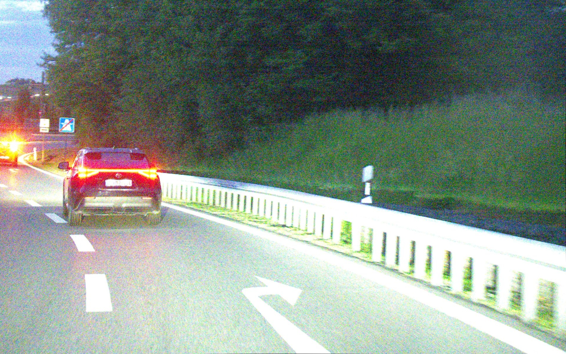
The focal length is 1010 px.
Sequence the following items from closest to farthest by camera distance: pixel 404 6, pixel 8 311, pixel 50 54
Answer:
pixel 8 311 → pixel 404 6 → pixel 50 54

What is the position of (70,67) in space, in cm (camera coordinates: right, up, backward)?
(-1314, 657, -6286)

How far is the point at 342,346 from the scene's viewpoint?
8117 mm

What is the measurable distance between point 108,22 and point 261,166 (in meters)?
33.0

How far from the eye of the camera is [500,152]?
51.3ft

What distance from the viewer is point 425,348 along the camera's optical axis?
26.5 feet

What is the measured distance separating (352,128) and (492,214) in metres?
15.8

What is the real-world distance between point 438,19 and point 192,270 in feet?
67.2

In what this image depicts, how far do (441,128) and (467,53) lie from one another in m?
14.9

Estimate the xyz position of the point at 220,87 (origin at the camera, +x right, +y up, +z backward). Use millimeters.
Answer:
(-2132, 3014, -35620)

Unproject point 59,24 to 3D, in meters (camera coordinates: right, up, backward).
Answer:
(-14.50, 9.67, -66.17)

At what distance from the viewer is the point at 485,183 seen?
14.9m

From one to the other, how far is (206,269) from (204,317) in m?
3.96

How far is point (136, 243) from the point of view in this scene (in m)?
17.1

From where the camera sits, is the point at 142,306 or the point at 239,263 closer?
the point at 142,306

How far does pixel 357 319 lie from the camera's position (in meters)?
9.46

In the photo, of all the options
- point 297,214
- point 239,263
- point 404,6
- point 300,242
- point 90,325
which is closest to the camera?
point 90,325

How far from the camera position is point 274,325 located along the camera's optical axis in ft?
30.1

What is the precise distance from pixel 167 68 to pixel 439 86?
13.0 meters

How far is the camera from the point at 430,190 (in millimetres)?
16693

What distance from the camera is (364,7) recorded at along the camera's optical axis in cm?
3162

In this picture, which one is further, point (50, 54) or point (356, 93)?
point (50, 54)
